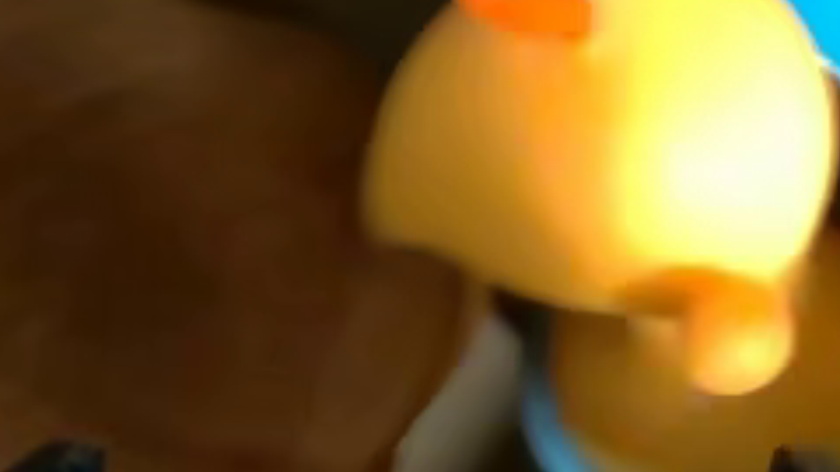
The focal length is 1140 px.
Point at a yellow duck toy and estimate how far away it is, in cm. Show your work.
Pixel: (600, 166)
Opposite edges: (485, 278), (782, 2)
Apparent span = √((782 - 485)² + (278 - 2)²) = 405 px
Real span ≈ 4.9 cm
Depth = focal length × real span / apparent span = 1140 × 4.9 / 405 = 13.8 cm
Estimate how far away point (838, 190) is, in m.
0.184
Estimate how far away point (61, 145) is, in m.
0.132
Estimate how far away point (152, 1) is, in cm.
15.3
